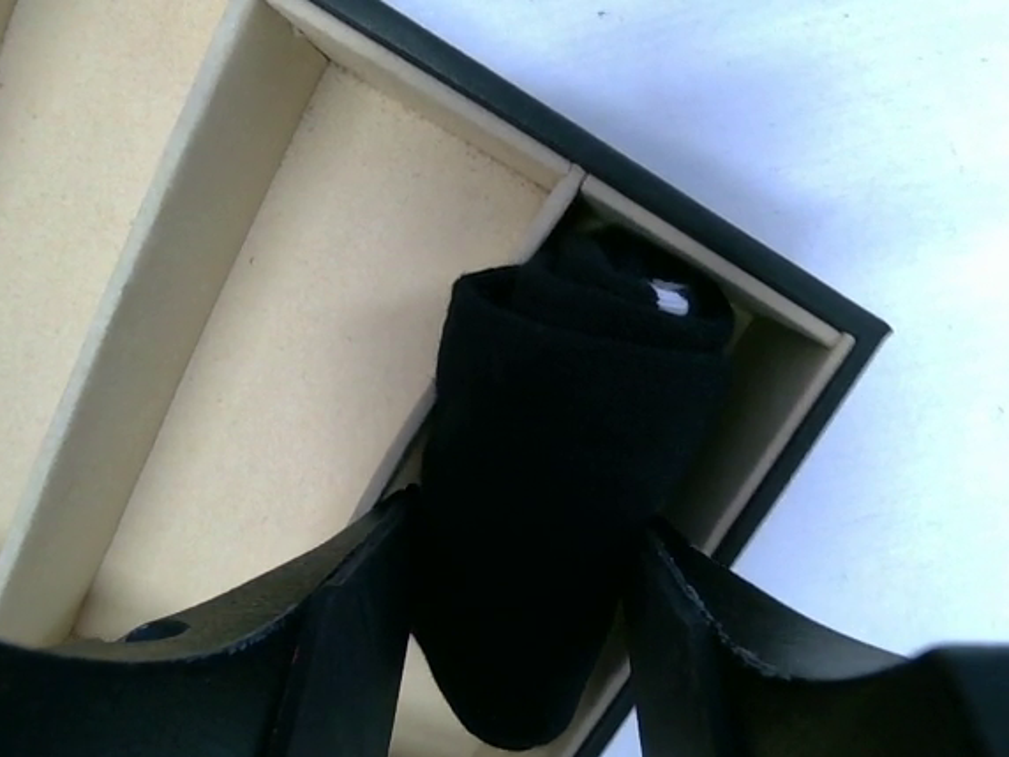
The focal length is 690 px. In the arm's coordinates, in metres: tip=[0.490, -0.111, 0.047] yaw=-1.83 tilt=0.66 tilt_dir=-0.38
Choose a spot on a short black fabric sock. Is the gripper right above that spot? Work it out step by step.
Short black fabric sock: at (579, 396)
Spot straight below the gripper: (520, 510)
Error right in the image ≈ 0.008 m
Error up in the image ≈ 0.031 m
Image right, in the arm's axes = (cos(yaw), sin(yaw)) = (cos(-1.83), sin(-1.83)) = (-0.256, -0.967)
Image up, in the arm's axes = (-sin(yaw), cos(yaw)) = (0.967, -0.256)
Move = error right × image right + error up × image up = 0.008 × (-0.256, -0.967) + 0.031 × (0.967, -0.256) = (0.028, -0.016) m
Target = tip + move = (0.490, -0.111) + (0.028, -0.016) = (0.518, -0.127) m
Distance to move = √(0.028² + (-0.016)²) = 0.032 m
Lined up (within 0.02 m)? 0.032 ≥ 0.02, so no
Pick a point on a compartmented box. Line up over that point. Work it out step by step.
Compartmented box: at (348, 166)
Spot straight below the gripper: (520, 510)
Error right in the image ≈ -0.038 m
Error up in the image ≈ 0.073 m
Image right, in the arm's axes = (cos(yaw), sin(yaw)) = (cos(-1.83), sin(-1.83)) = (-0.256, -0.967)
Image up, in the arm's axes = (-sin(yaw), cos(yaw)) = (0.967, -0.256)
Move = error right × image right + error up × image up = -0.038 × (-0.256, -0.967) + 0.073 × (0.967, -0.256) = (0.080, 0.018) m
Target = tip + move = (0.490, -0.111) + (0.080, 0.018) = (0.570, -0.093) m
Distance to move = √(0.080² + 0.018²) = 0.082 m
Lined up before the move (within 0.02 m)? 0.082 ≥ 0.02, so no
